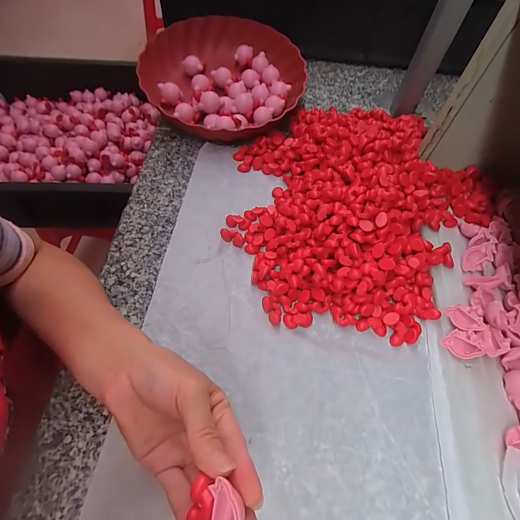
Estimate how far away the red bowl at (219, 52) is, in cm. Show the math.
Opposite edges: (136, 73), (306, 73)
Actual size ~ 26.1 cm
Size in the image = 306 - 136 = 170 px
Focal length ~ 330 px
Distance = focal length * actual size / size in the image = 330 * 26.1 / 170 = 50.7 cm
